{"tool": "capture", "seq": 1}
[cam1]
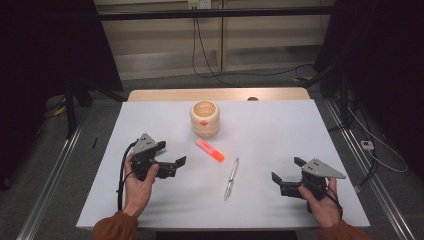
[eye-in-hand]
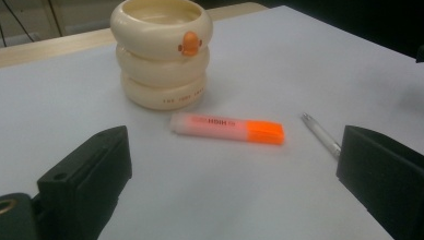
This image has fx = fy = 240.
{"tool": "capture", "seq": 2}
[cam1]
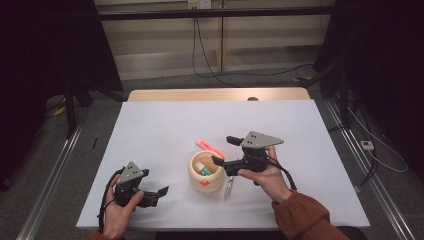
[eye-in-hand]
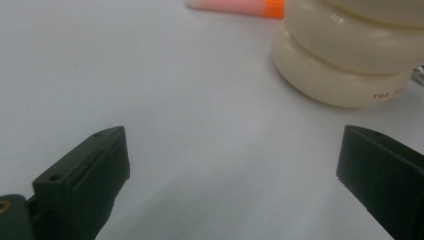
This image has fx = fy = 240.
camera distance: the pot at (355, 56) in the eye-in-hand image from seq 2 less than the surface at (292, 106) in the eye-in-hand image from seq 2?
Yes.

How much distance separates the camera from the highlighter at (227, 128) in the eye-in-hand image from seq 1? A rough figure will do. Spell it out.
Twenty-five centimetres.

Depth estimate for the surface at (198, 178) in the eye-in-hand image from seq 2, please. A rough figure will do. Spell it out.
Fourteen centimetres.

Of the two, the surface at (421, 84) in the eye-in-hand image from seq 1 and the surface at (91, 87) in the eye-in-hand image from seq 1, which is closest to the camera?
The surface at (91, 87) in the eye-in-hand image from seq 1.

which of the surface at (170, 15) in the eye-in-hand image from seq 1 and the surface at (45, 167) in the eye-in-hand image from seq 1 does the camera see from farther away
The surface at (170, 15) in the eye-in-hand image from seq 1.

